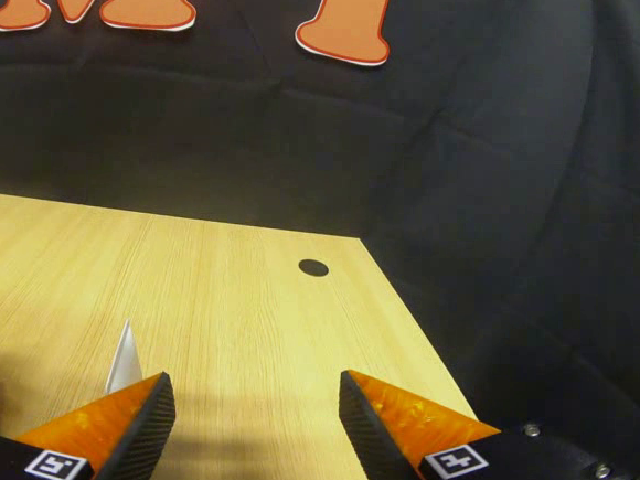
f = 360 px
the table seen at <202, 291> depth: 18.4 in.
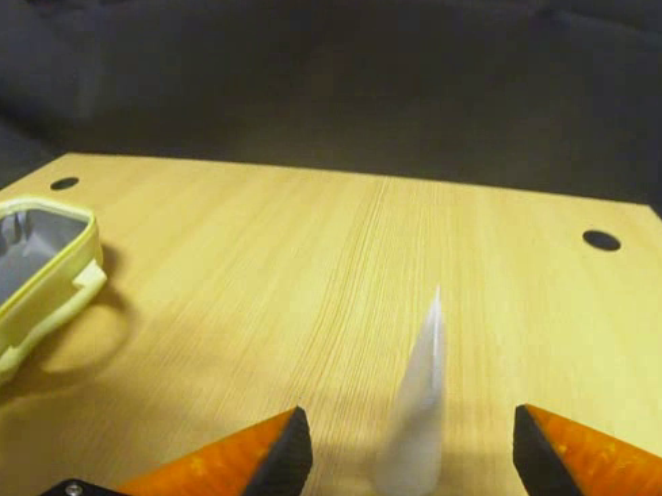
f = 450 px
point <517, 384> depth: 11.9 in.
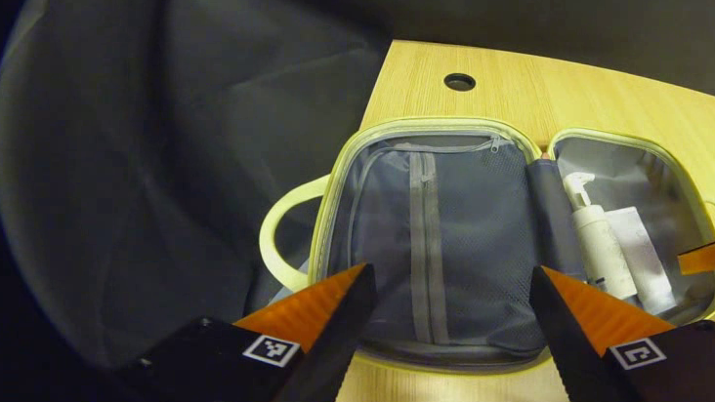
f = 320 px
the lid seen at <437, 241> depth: 12.0 in.
